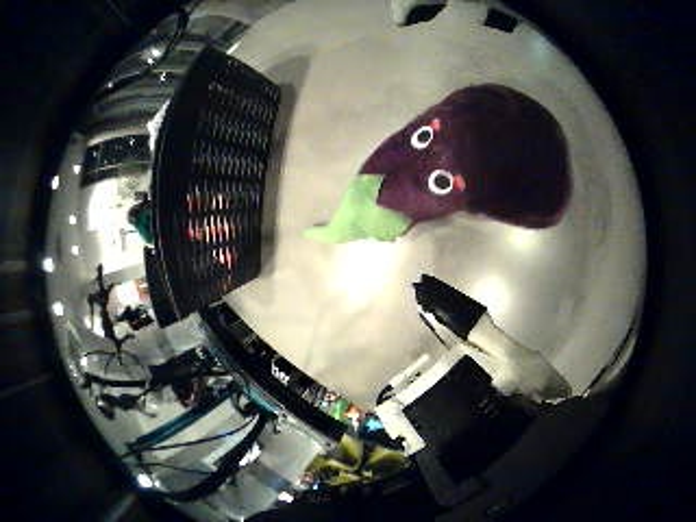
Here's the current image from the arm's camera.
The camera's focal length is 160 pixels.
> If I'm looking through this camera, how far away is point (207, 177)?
Approximately 128 mm
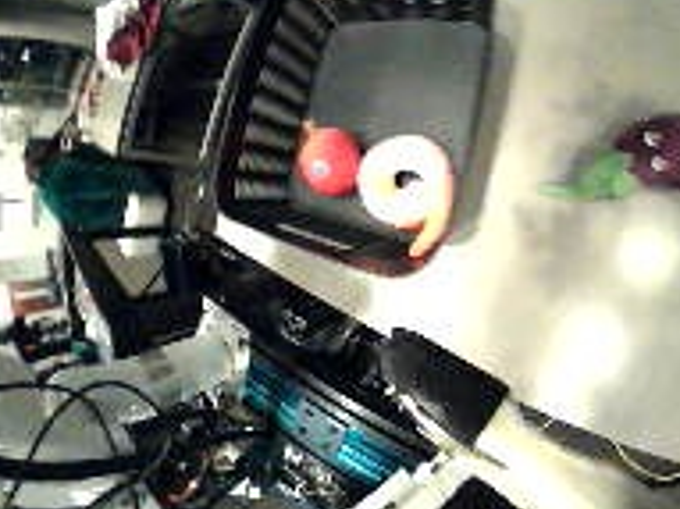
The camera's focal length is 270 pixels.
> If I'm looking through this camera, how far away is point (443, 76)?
Approximately 300 mm
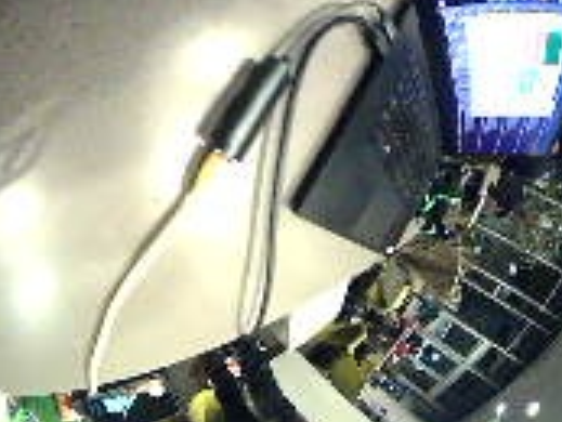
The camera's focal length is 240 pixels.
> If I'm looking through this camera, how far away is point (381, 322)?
Approximately 3090 mm
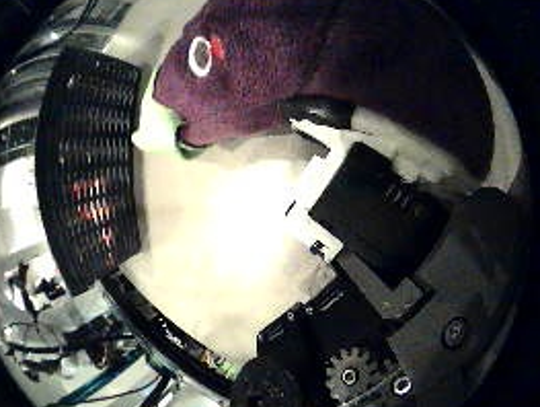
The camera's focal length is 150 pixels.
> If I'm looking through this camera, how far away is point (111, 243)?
Approximately 144 mm
